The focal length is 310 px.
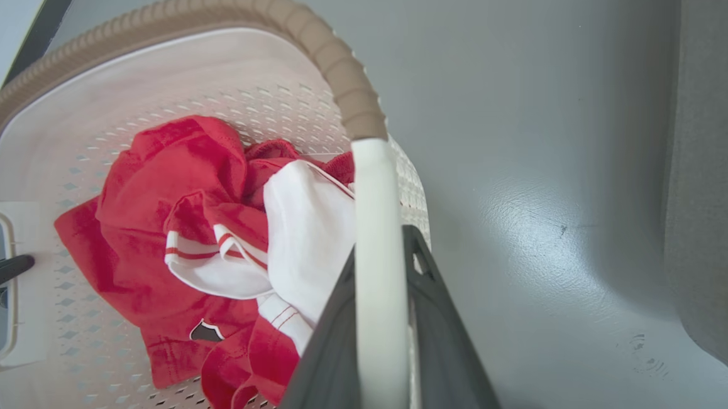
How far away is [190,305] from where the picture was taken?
20.6 centimetres

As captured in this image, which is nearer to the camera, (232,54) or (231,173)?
(232,54)

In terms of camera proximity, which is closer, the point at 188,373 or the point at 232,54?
the point at 232,54

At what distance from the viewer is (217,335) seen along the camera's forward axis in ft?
0.67

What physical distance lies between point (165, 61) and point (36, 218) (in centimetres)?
16.4

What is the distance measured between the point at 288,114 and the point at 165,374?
20.7cm

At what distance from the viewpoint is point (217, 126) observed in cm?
18.7

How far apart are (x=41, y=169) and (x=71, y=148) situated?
24 mm

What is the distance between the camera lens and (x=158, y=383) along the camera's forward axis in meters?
0.22

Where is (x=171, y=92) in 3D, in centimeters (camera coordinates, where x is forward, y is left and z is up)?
(17.1, 10.5, 6.1)

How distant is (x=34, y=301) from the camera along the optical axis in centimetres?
21.2

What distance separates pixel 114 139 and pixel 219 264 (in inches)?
4.52

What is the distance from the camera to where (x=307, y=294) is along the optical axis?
0.16 metres

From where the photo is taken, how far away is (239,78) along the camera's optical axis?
15.9 cm

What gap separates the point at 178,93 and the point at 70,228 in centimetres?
13.2

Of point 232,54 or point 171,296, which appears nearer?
point 232,54

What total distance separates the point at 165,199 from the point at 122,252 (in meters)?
0.06

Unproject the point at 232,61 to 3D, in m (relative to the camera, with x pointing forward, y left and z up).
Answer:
(0.146, 0.061, 0.067)

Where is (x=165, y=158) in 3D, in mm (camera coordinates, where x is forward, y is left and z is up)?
(185, 117, 27)

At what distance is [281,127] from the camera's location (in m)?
0.20

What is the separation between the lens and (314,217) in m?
0.16
